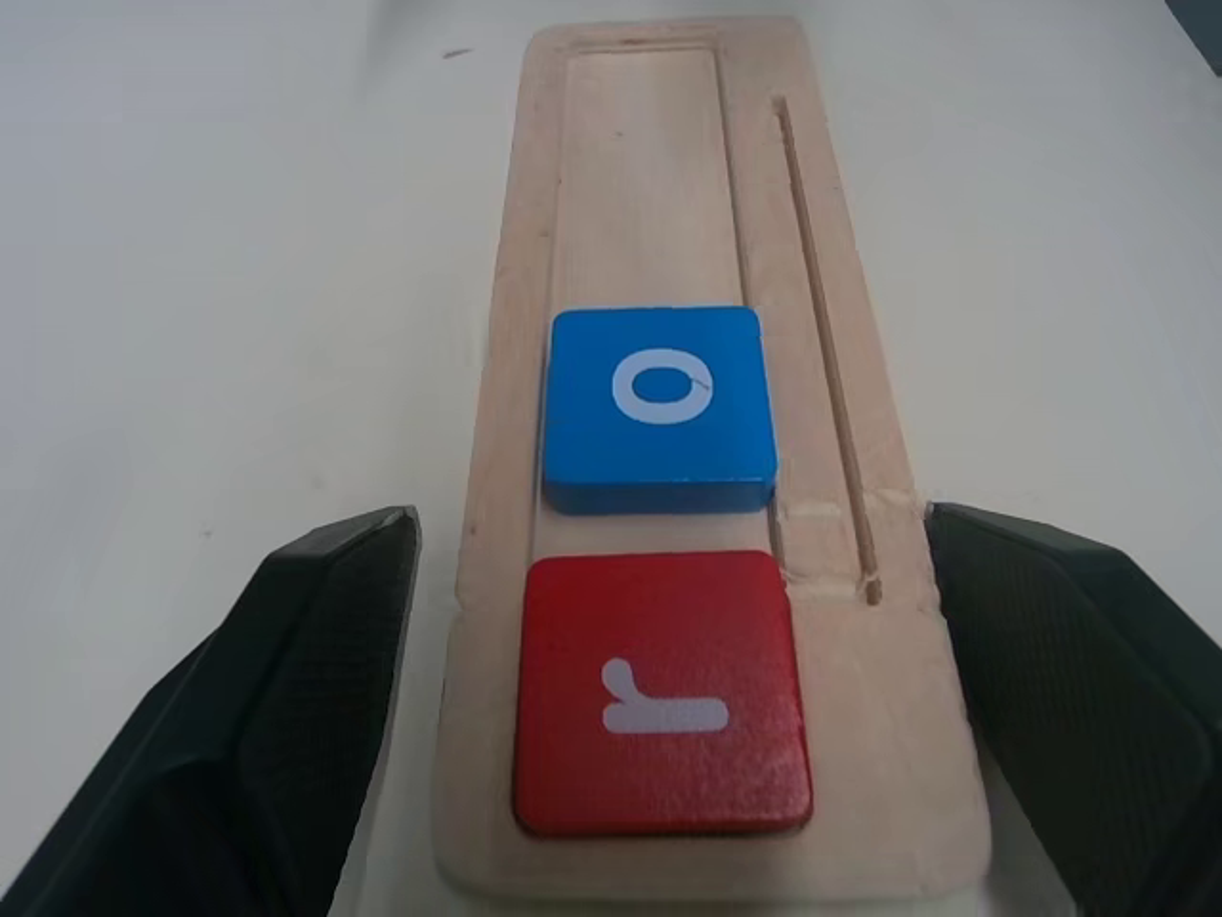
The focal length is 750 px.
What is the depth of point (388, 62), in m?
0.183
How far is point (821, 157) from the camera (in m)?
0.133
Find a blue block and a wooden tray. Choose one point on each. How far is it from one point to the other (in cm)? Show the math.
Blue block: at (659, 415), depth ≈ 10.0 cm
Wooden tray: at (676, 182), depth ≈ 13.4 cm
Offset in the image plane ≈ 4.5 cm
Depth offset = 13.4 - 10.0 = 3.4 cm
Total distance = sqrt(offset in the image plane^2 + depth offset^2) = sqrt(4.5^2 + 3.4^2) = 5.6 cm
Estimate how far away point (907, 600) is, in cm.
8.7
